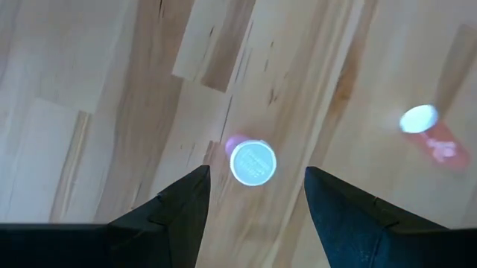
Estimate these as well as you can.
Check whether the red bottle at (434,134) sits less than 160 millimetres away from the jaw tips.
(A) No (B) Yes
(A)
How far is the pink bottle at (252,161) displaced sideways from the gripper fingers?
3 millimetres left
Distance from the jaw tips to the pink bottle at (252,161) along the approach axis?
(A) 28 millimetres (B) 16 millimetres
(A)
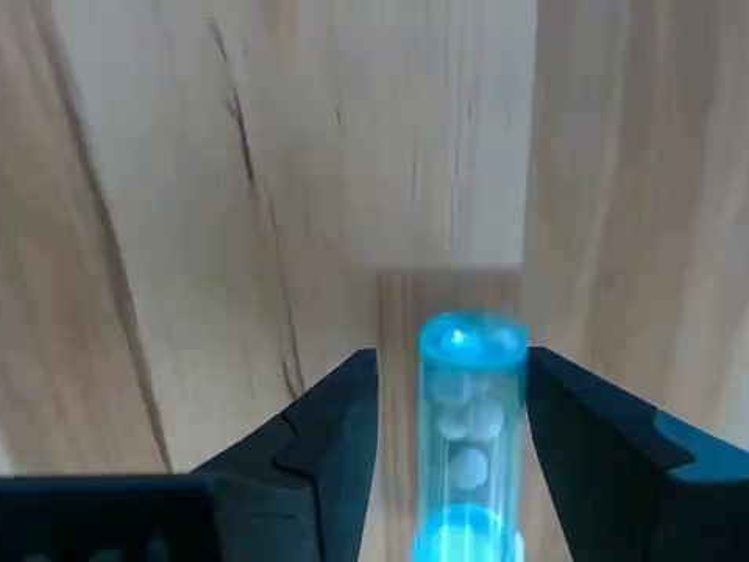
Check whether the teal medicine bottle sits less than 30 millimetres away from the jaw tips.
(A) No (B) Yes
(B)
